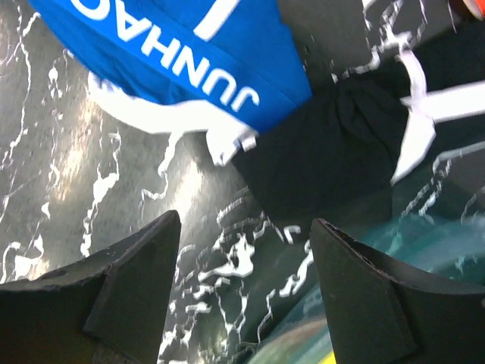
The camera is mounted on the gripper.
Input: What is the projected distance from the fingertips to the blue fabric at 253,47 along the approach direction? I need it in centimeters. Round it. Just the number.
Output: 9
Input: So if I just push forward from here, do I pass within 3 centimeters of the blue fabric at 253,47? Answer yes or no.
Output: no
